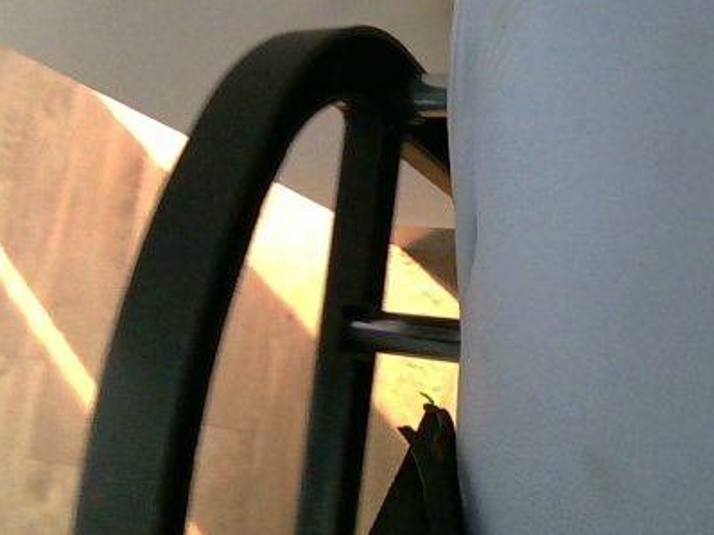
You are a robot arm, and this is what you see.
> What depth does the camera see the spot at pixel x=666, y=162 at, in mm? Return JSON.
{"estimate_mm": 64}
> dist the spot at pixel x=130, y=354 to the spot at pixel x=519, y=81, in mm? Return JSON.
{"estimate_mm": 59}
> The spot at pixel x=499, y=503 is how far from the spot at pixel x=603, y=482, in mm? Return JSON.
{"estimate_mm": 11}
